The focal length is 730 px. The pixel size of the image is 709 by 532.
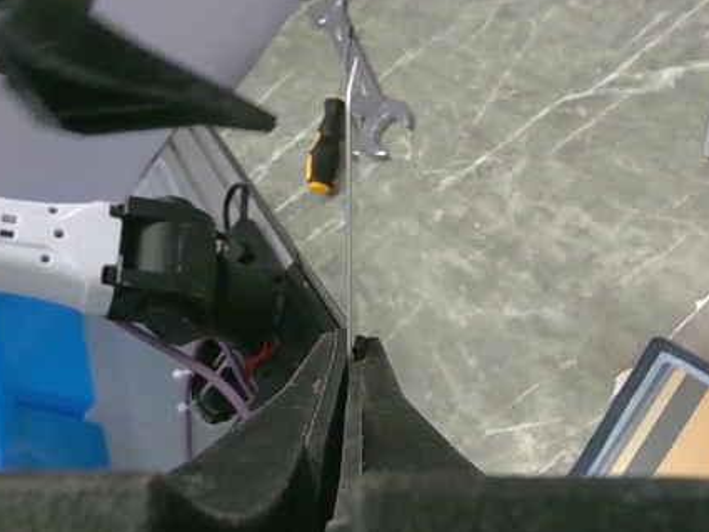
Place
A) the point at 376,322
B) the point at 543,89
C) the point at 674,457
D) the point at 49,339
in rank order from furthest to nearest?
1. the point at 49,339
2. the point at 376,322
3. the point at 543,89
4. the point at 674,457

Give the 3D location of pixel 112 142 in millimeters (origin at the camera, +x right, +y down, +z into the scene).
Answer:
(-254, -130, 767)

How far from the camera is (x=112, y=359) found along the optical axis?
2.354 feet

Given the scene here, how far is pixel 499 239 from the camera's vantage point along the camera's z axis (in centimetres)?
47.0

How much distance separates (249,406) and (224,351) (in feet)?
0.16

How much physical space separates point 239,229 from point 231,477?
1.924 ft

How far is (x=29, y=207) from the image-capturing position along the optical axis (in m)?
0.46

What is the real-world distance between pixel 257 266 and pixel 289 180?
8.0 cm

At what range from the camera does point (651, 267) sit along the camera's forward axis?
39.6 centimetres

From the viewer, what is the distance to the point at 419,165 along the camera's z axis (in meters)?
0.54

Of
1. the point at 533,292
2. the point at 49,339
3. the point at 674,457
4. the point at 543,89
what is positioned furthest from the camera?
the point at 49,339

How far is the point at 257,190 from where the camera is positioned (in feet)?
2.17

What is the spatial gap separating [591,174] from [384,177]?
6.75 inches

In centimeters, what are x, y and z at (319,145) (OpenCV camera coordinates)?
(-2.8, -9.7, 58.7)

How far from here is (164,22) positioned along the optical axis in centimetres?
70.8

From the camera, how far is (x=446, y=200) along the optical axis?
0.51 meters

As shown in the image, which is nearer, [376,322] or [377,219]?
[376,322]

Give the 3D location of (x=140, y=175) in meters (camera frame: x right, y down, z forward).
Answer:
(-0.236, -0.100, 0.808)

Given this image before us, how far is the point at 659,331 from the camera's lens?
38.2 cm

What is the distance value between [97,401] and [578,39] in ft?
1.78

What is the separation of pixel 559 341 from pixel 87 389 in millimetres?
489

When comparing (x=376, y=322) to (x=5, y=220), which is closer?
(x=5, y=220)
